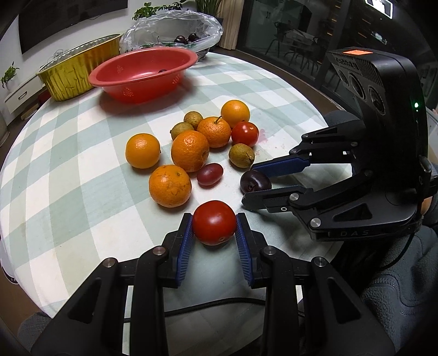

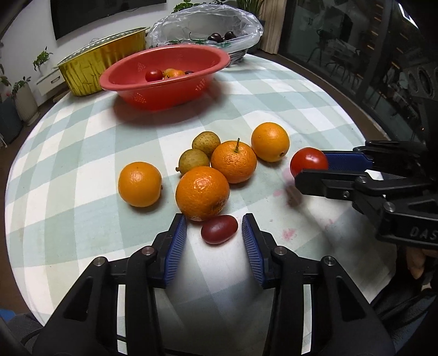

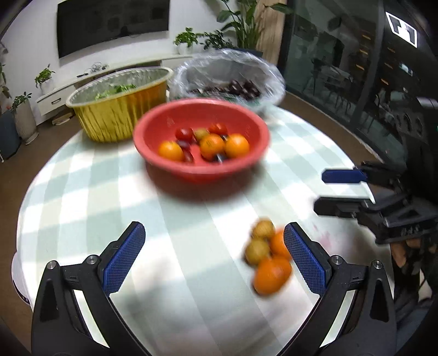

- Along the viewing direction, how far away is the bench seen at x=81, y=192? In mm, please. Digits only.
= 200
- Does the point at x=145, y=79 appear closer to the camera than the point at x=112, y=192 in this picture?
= no
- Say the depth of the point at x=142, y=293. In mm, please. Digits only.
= 126
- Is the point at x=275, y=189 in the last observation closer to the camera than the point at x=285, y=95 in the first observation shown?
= yes
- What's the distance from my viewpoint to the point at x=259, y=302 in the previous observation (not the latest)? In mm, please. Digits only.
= 93
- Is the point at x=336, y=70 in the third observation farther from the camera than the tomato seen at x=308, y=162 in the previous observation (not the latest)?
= yes
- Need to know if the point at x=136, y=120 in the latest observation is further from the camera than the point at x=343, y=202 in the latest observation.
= yes
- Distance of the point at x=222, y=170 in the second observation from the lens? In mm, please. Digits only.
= 132
